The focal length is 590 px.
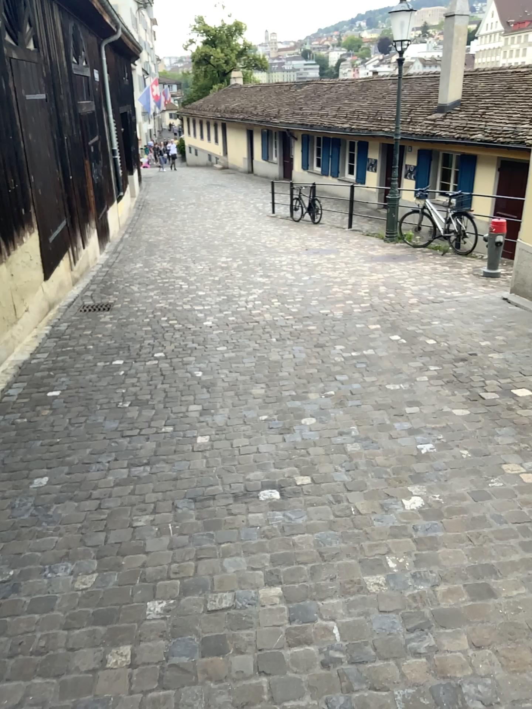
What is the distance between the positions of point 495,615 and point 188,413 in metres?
2.30

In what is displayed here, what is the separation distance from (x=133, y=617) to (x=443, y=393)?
2.51 meters

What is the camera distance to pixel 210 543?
8.14ft

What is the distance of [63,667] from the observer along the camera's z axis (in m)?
1.90

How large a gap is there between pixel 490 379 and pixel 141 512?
253 centimetres

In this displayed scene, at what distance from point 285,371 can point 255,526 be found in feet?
6.59

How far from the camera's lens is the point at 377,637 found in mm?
1931

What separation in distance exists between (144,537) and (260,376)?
2.00 meters

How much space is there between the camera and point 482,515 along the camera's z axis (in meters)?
2.53

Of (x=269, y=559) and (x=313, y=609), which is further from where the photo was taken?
(x=269, y=559)

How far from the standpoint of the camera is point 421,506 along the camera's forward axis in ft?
8.60

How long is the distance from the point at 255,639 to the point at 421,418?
193 centimetres

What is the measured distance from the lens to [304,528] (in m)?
2.53

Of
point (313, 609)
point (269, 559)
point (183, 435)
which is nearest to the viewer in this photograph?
point (313, 609)

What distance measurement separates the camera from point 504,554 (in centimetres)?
228

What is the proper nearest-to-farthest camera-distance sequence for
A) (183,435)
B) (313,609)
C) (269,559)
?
(313,609) < (269,559) < (183,435)

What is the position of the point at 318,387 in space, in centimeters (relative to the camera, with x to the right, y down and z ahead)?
(38, 29, 414)

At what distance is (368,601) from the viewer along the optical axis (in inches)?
82.2

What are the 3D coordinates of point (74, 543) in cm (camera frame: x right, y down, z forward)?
(-81, 84, 254)

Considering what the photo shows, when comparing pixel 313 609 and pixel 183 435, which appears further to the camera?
pixel 183 435

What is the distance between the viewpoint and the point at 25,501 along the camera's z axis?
2918mm

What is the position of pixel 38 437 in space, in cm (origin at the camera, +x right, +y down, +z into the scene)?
(-140, 56, 367)
